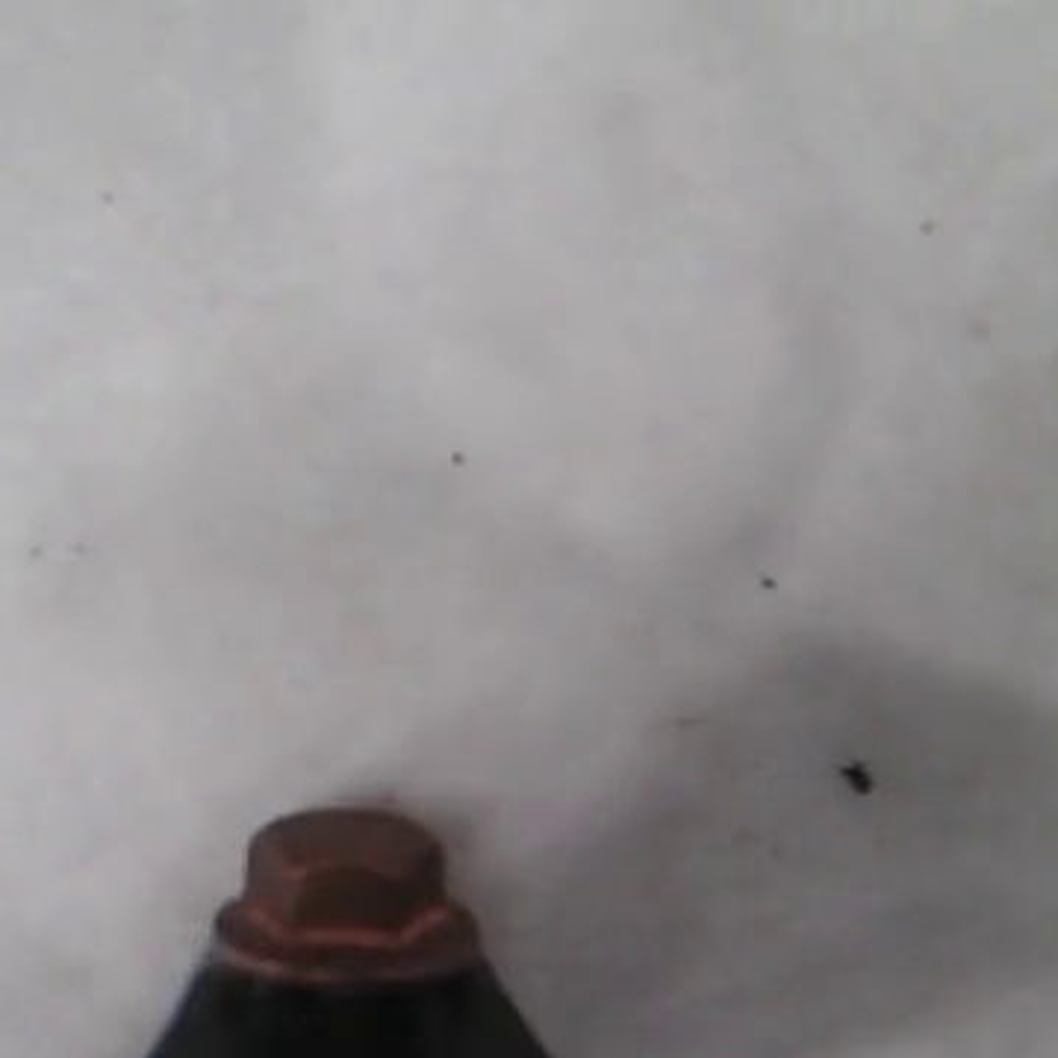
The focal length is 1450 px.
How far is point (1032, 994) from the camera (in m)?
0.129
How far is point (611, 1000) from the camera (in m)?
0.128
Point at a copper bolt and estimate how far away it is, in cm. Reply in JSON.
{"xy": [346, 894], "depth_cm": 11.3}
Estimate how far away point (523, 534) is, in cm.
12.5
